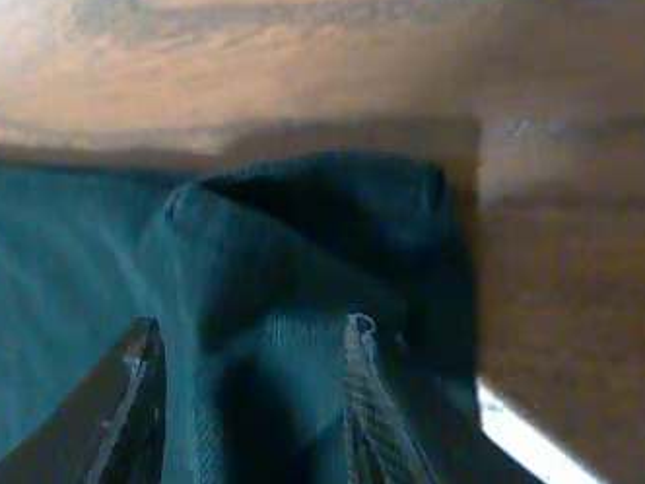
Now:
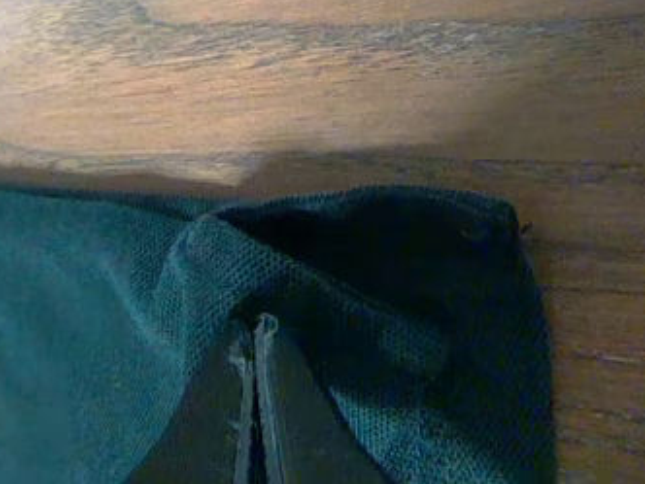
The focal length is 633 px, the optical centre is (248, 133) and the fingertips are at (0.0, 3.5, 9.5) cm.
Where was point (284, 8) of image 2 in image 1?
out of view
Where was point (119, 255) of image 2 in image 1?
[120, 221]
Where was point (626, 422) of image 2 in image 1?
[537, 354]
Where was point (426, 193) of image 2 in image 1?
[367, 156]
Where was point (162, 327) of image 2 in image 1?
[156, 284]
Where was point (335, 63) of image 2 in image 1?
[290, 38]
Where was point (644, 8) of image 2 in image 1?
out of view
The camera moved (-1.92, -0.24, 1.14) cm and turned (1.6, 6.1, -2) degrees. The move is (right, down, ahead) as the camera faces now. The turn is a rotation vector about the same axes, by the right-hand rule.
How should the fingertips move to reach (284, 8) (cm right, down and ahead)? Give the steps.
Same point in image 1: out of view, so can't triangulate
Depth: about 11.6 cm
Right of the camera = (x - centre x) * depth / focal length = (284 - 248) * 11.6 / 633 = 0.7 cm
Down from the camera = (y - centre y) * depth / focal length = (8 - 133) * 11.6 / 633 = -2.3 cm
From the fingertips = (right, down, depth) - fingertips = (0.7, -2.3, 11.6) - (0.0, 3.5, 9.5) = (0.7, -5.8, 2.1) cm
Between the fingers? no
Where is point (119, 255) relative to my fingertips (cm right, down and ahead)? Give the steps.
Same point in image 1: (120, 221)
Lens distortion: small
Corrected for the turn = (120, 221) rotated by (-1.6, -6.1, 2) degrees = (44, 236)
Disparity in x = 44 - 119 = -75 px
Pixels from centre = 44 - 248 = -204 px
Depth = (focal length * move right - pixels from centre * move ahead) / disparity = (633 * (-1.92) - (-204) * 1.14) / (-75) = (-1215.36 - (-232.56)) / (-75) = -982.8 / (-75) = 13.1 cm
Right of the camera = (x - centre x) * depth / focal length = (119 - 248) * 13.1 / 633 = -2.7 cm
Down from the camera = (y - centre y) * depth / focal length = (255 - 133) * 13.1 / 633 = 2.5 cm
From the fingertips = (right, down, depth) - fingertips = (-2.7, 2.5, 13.1) - (0.0, 3.5, 9.5) = (-2.7, -1.0, 3.6) cm
Between the fingers? no
